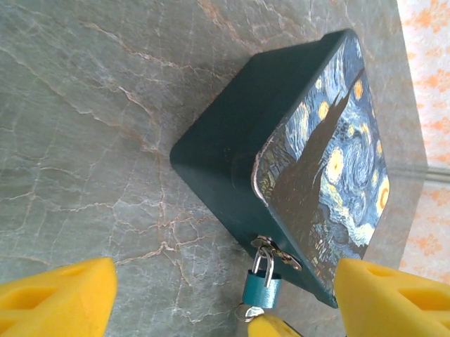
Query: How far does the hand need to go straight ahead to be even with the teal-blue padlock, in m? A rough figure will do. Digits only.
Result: 0.07
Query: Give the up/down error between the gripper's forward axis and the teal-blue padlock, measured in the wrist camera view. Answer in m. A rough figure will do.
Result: down 0.09
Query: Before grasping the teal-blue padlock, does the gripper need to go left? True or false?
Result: false
